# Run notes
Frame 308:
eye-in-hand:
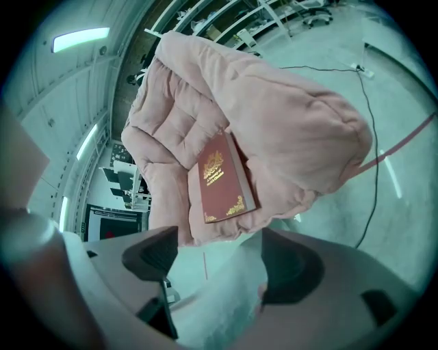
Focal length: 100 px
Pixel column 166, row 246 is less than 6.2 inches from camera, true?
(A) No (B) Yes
B
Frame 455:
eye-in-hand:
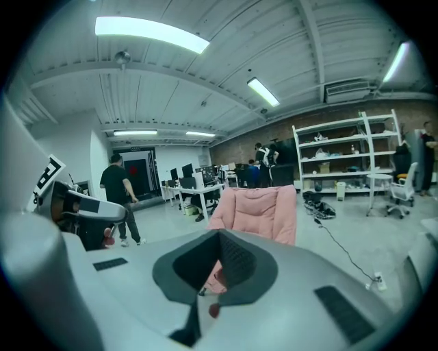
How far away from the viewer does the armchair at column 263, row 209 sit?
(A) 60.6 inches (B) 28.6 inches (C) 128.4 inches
B
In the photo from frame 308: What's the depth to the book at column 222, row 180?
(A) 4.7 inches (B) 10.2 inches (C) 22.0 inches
B
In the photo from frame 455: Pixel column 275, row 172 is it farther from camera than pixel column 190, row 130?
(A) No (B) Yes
A
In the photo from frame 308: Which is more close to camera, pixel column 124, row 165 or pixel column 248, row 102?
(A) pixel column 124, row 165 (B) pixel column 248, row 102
B
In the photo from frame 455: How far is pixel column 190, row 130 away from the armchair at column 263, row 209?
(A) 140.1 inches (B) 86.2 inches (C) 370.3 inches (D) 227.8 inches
A
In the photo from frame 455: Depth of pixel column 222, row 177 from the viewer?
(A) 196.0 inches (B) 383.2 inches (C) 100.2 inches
C
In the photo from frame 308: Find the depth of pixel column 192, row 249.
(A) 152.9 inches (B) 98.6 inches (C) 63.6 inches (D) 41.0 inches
D
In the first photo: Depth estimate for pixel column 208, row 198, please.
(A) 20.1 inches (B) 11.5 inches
B
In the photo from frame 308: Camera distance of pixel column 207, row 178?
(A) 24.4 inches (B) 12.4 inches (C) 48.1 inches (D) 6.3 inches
B
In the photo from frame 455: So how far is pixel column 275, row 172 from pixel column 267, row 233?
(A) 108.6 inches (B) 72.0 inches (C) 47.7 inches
B
